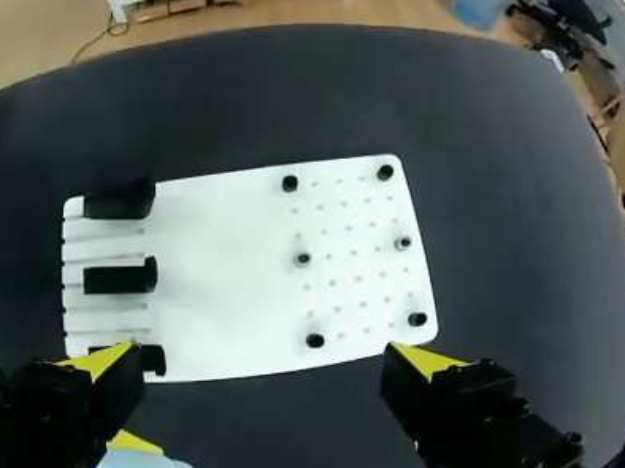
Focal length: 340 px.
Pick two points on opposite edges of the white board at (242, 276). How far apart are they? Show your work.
True size ≈ 15.7 cm
Endpoints: (228, 173), (257, 375)
Size in pixels = √((257 − 228)² + (375 − 173)²) = 204 px
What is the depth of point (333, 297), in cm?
23.9
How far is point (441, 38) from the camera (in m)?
0.324
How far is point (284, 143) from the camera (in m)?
0.280
